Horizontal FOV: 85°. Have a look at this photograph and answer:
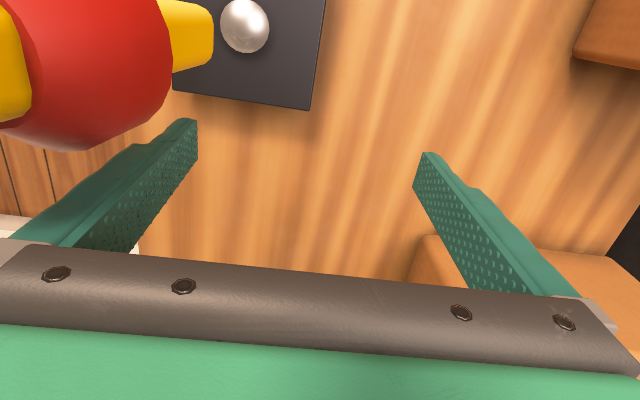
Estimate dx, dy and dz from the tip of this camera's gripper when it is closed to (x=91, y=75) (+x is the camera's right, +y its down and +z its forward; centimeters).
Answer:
(-5.2, -0.5, -11.8)

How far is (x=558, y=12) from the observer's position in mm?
314

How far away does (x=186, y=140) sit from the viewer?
0.18 m

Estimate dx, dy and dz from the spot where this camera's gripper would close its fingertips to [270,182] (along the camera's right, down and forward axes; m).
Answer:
(-0.049, 0.007, 0.182)

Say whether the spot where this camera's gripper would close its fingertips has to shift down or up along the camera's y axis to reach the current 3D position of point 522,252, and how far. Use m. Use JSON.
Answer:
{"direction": "down", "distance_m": 0.045}

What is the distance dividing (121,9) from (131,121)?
0.102ft

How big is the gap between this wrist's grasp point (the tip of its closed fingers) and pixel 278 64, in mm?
127

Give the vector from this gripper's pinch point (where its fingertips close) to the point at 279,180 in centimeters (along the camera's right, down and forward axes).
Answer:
(-3.9, 0.5, 18.1)

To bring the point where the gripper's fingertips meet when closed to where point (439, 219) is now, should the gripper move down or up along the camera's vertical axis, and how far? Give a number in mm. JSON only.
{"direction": "down", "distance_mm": 36}

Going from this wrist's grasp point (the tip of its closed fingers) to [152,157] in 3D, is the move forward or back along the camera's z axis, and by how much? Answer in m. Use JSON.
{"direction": "back", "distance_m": 0.062}

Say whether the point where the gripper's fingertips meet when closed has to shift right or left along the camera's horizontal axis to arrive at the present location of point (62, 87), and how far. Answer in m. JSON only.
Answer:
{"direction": "left", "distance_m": 0.057}

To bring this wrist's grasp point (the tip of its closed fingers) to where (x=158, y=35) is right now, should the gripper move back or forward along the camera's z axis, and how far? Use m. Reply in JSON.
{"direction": "back", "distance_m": 0.101}

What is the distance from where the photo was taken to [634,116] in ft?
1.19

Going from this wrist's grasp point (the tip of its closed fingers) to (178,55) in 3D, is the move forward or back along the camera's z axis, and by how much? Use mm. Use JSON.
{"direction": "back", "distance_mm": 58}

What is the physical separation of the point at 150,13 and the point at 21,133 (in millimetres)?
48

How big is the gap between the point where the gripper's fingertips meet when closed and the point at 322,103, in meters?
0.16

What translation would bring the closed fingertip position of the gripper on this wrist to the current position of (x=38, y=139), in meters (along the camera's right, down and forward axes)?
(-0.073, 0.009, -0.108)

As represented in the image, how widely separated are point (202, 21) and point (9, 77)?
0.10m

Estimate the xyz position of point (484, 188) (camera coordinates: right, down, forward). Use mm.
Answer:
(186, -13, 398)

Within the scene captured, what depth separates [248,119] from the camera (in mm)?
354
